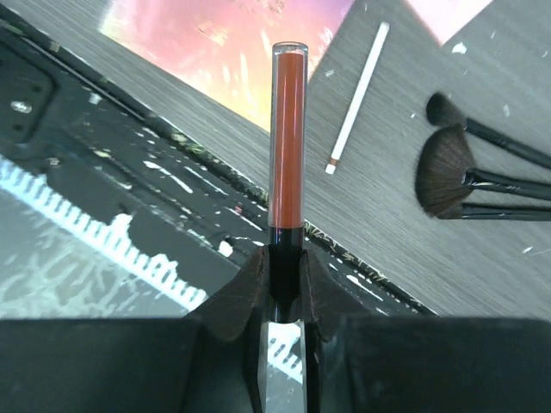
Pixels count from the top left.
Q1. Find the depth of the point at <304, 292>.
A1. roughly 99 mm

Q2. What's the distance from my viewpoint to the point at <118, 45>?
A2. roughly 328 mm

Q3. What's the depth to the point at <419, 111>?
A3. roughly 310 mm

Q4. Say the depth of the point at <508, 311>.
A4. roughly 335 mm

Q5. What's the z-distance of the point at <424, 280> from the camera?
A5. roughly 338 mm

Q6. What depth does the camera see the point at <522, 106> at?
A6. roughly 300 mm

